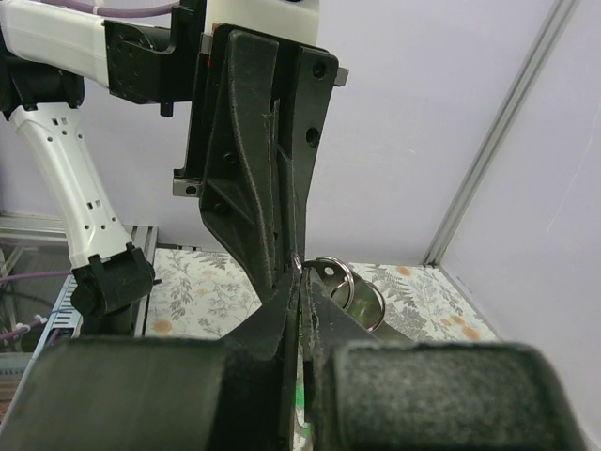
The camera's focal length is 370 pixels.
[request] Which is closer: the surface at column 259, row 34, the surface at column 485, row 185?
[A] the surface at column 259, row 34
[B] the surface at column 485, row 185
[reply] [A]
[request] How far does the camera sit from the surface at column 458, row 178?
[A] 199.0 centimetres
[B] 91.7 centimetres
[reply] [B]
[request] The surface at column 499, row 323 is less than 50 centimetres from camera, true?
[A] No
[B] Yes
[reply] [A]
